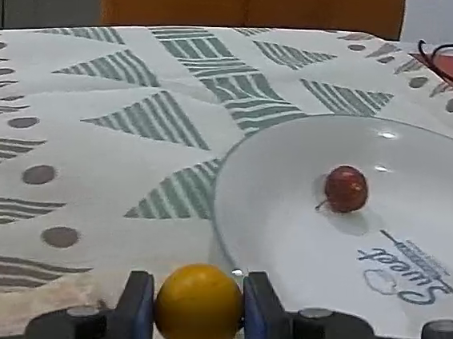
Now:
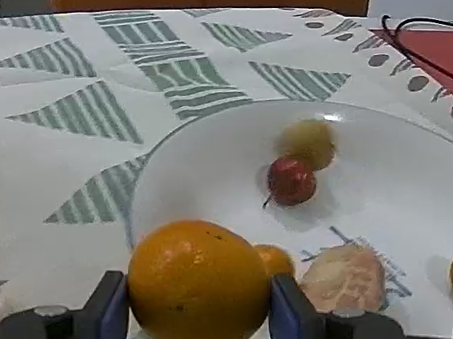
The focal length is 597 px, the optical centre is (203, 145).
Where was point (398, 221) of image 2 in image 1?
[441, 227]
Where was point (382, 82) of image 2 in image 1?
[422, 103]
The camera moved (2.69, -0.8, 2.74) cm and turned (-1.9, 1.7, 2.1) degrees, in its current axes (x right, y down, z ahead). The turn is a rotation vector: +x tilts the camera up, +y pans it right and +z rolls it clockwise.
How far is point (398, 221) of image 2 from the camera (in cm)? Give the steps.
Match in image 1: (441, 227)
Lens distortion: too large to triangulate
Estimated depth ≈ 30.4 cm
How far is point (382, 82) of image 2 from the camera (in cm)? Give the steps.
Match in image 1: (422, 103)
Lens distortion: too large to triangulate
Estimated depth ≈ 44.1 cm
